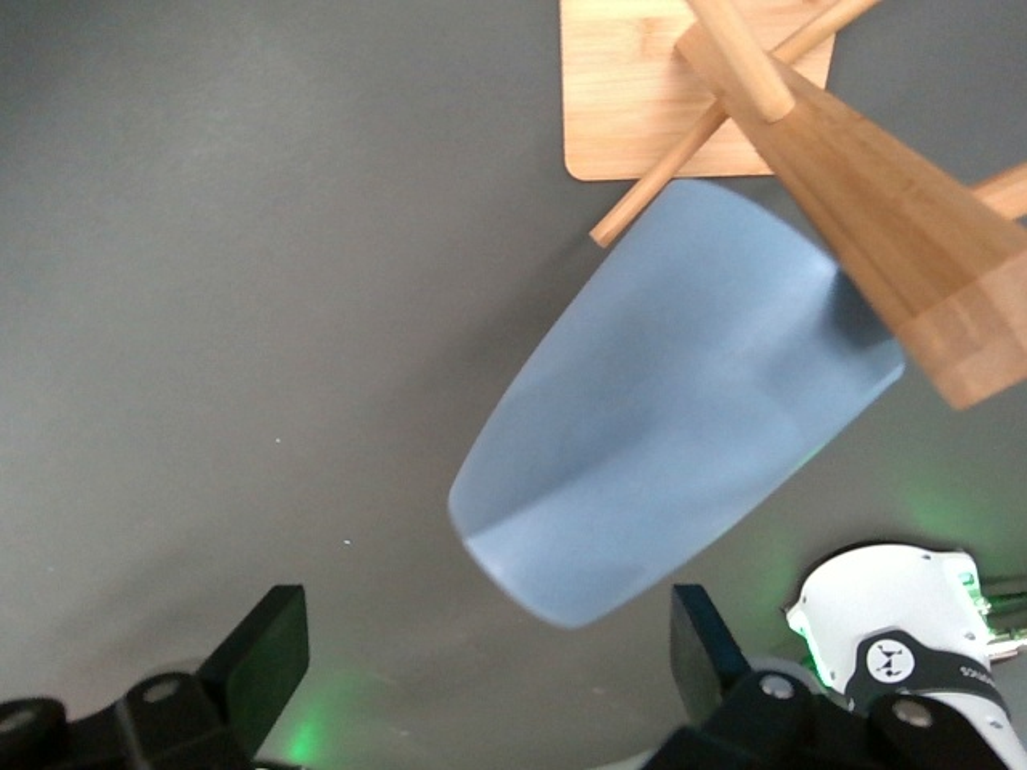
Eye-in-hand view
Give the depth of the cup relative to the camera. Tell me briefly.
Estimated at 13.8 centimetres.
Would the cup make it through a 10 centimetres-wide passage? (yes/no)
yes
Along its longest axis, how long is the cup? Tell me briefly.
It's about 10.7 centimetres long.
